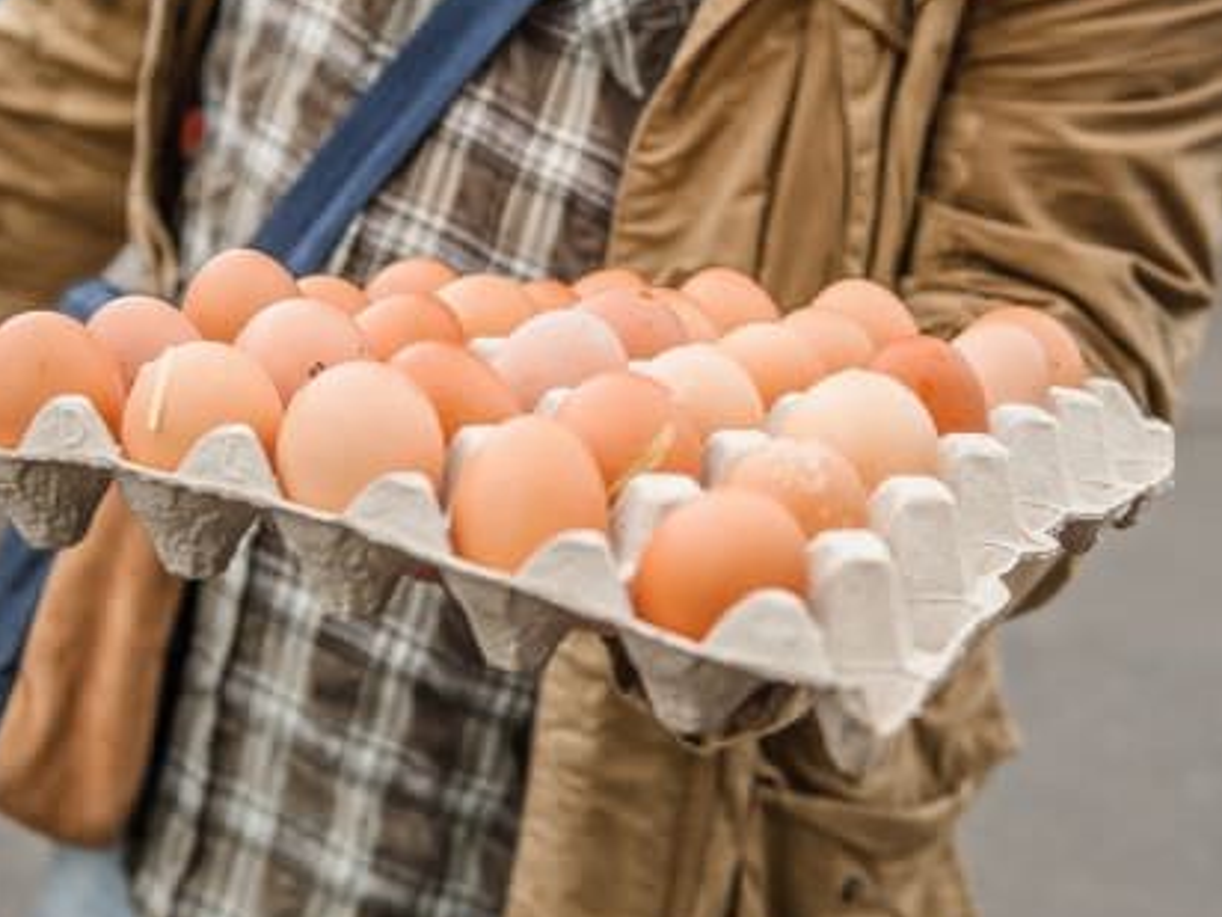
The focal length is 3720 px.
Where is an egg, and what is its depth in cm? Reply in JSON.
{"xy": [716, 559], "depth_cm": 98.9}
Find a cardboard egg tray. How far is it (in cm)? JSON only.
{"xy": [576, 583], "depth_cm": 99.1}
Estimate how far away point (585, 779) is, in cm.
137.8
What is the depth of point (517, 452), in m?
1.03
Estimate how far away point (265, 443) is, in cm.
106.6
